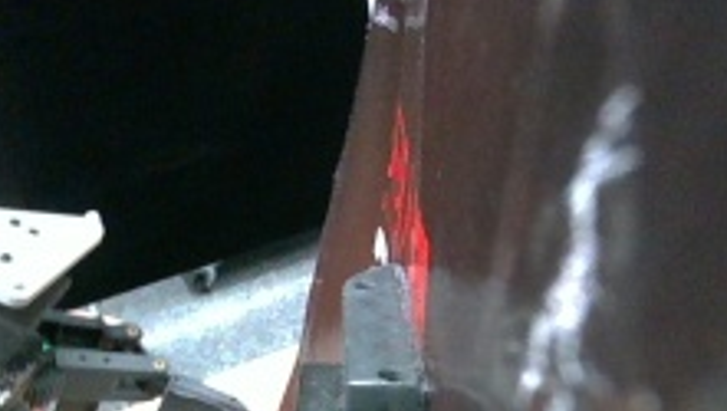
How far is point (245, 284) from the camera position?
168.7cm

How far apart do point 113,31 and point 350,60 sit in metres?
0.459

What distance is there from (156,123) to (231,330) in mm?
479

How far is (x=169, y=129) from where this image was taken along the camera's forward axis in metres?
1.343

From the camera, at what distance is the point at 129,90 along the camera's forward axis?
1272mm

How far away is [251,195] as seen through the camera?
149.7 cm

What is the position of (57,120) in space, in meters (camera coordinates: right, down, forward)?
(-0.522, -0.143, 1.232)

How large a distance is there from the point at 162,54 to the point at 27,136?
0.268 m

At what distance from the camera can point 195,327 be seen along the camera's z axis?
1.554 meters

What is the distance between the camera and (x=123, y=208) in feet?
4.484

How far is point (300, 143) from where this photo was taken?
1493mm

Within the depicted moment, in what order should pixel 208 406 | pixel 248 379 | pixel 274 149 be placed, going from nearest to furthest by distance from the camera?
pixel 208 406 → pixel 248 379 → pixel 274 149

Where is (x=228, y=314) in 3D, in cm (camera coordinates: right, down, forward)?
(-30.4, 24.6, 159.3)

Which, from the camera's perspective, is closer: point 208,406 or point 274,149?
point 208,406

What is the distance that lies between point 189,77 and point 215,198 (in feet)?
0.854

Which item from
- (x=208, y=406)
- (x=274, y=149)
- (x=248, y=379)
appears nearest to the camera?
(x=208, y=406)

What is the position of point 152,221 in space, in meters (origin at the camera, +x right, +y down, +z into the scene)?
(-0.416, 0.035, 1.414)

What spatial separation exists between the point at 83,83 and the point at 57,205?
0.765ft

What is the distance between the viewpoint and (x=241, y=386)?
47.2 cm

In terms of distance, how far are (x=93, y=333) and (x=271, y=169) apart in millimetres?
1191

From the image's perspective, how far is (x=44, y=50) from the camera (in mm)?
1173

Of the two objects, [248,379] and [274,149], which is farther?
[274,149]
